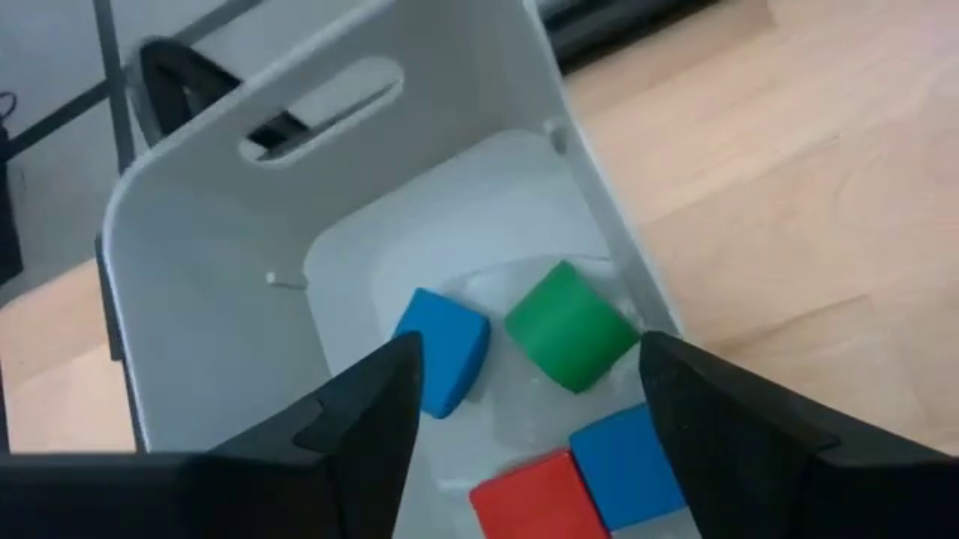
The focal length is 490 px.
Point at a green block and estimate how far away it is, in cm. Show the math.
Position in the image: (570, 324)
Edge pixels: (530, 290), (608, 368)
Size in the image = √((608 - 530)² + (368 - 290)²) = 110 px
Real size ≈ 3.6 cm
Distance from the camera = focal length · real size / size in the image = 490 · 3.6 / 110 = 16.0 cm
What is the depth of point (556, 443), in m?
0.173
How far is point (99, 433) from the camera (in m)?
0.244
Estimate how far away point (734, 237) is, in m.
0.166
